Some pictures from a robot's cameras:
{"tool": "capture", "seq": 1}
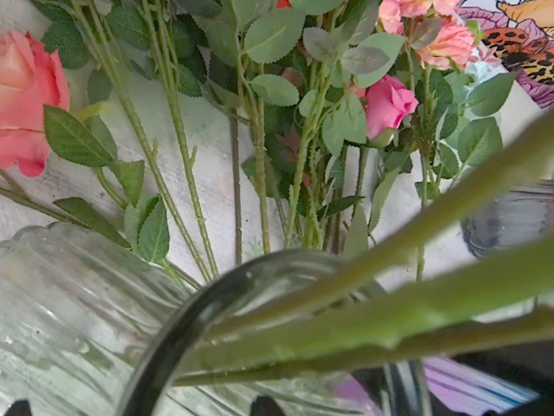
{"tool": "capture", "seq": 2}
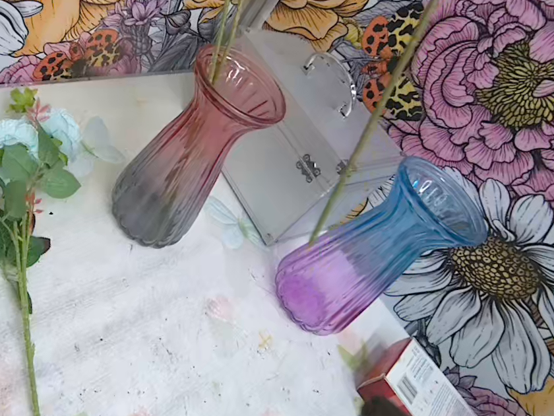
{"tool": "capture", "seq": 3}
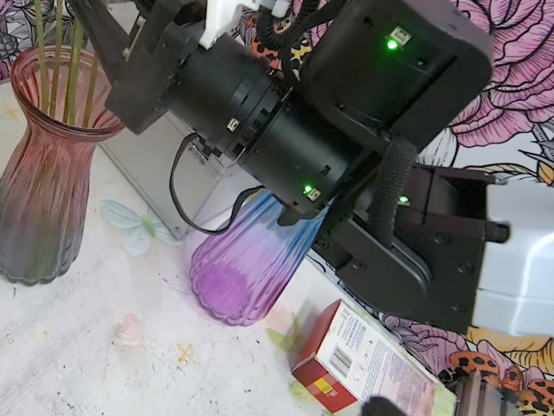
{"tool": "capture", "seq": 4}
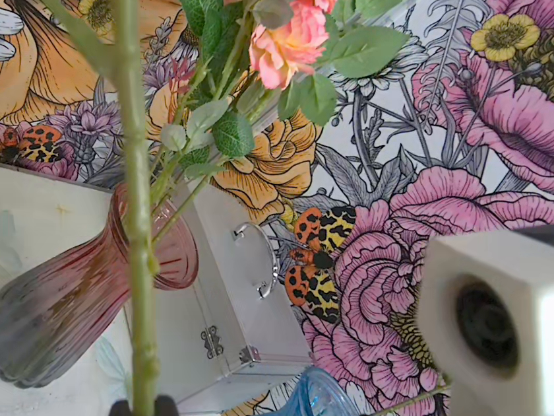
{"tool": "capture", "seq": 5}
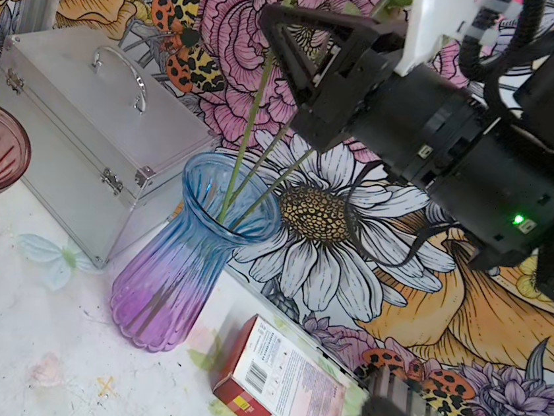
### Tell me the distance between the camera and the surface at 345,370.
about 715 millimetres

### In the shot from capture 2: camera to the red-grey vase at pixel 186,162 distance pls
about 445 millimetres

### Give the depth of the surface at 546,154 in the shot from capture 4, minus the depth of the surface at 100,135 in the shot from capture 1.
350 millimetres

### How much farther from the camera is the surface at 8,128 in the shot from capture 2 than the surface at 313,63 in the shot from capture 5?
64 millimetres

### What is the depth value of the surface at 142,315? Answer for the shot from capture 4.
about 100 millimetres

